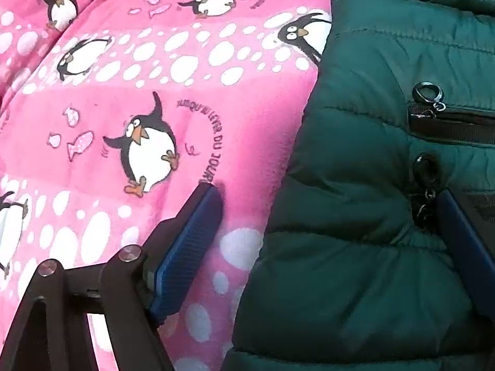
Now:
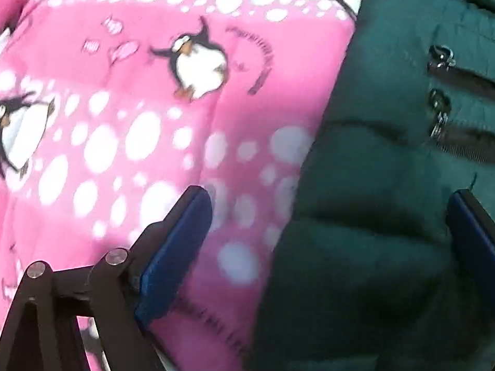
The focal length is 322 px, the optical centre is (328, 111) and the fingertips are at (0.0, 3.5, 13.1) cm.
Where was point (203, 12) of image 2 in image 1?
[157, 86]
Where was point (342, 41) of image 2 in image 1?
[300, 100]
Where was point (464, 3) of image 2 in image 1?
[455, 14]
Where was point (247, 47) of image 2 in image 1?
[199, 124]
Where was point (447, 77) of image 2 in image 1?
[435, 128]
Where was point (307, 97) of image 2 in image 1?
[259, 182]
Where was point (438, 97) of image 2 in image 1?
[423, 166]
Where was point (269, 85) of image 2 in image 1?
[217, 172]
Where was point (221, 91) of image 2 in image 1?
[169, 182]
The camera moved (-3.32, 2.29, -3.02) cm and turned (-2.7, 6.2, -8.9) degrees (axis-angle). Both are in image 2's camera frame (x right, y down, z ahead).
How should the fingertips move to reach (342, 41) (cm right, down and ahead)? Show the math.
In image 1: (300, 100)
Lens distortion: small
With the camera's turn undone = (300, 100) rotated by (2.7, -6.2, 8.9) degrees = (268, 78)
Parallax in x = 268 - 342 = -74 px
Pixels from centre = 268 - 328 = -60 px
Depth = (focal length × move right - pixels from centre × move ahead) / parallax = (322 × (-3.32) - (-60) × (-3.02)) / (-74) = (-1069.04 - 181.2) / (-74) = -1250.24 / (-74) = 16.9 cm
Right of the camera = (x - centre x) × depth / focal length = (342 - 328) × 16.9 / 322 = 0.7 cm
Down from the camera = (y - centre y) × depth / focal length = (41 - 111) × 16.9 / 322 = -3.7 cm
Offset = (right, down, depth) - fingertips = (0.7, -3.7, 16.9) - (0.0, 3.5, 13.1) = (0.7, -7.2, 3.8) cm
If I closed now, would that point be between the fingertips? no
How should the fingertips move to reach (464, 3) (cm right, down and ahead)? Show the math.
In image 1: (455, 14)
Lens distortion: too large to triangulate
Depth ≈ 20.8 cm
Right of the camera ≈ 9.8 cm
Down from the camera ≈ -7.8 cm
Offset = (right, down, depth) - fingertips = (9.8, -7.8, 20.8) - (0.0, 3.5, 13.1) = (9.8, -11.3, 7.7) cm
If I closed now, would that point be between the fingertips? no
